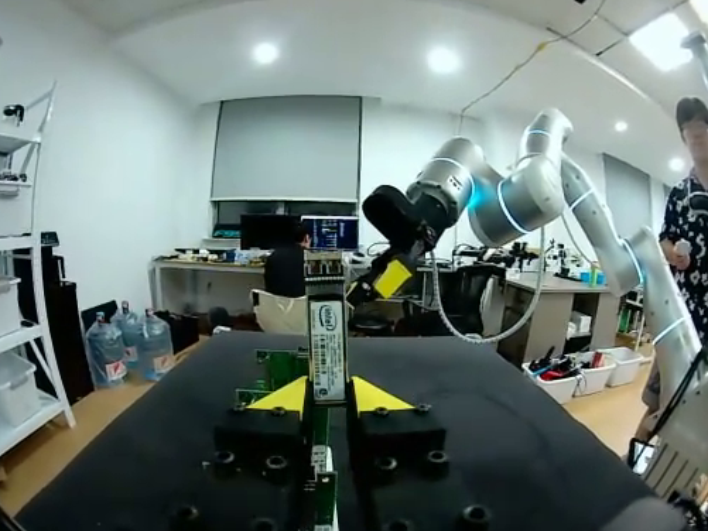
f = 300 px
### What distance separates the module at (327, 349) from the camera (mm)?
115

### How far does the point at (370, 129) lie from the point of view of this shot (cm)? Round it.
311

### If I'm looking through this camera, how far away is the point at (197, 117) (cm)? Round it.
292

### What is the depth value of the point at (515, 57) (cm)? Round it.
180

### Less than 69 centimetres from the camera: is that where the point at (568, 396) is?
No

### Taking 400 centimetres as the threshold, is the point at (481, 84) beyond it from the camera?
No

